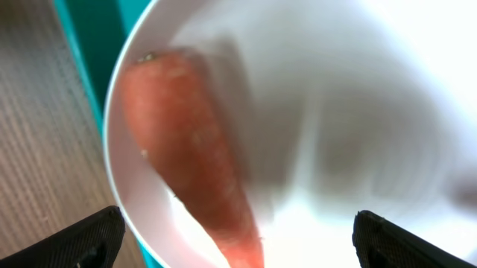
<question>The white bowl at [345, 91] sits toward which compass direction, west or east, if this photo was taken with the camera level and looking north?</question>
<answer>East</answer>
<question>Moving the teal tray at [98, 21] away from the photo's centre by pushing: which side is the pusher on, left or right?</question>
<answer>Right</answer>
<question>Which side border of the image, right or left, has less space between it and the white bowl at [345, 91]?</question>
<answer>Right</answer>
